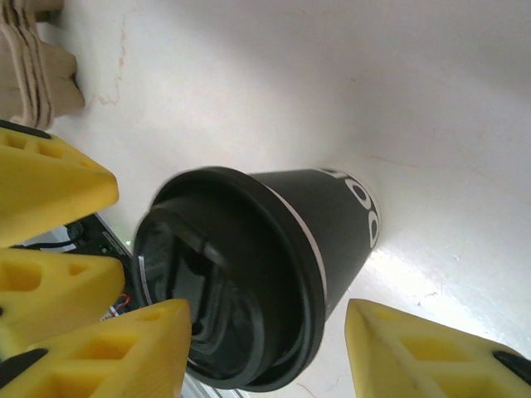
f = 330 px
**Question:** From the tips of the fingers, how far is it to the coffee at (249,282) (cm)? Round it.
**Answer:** 1

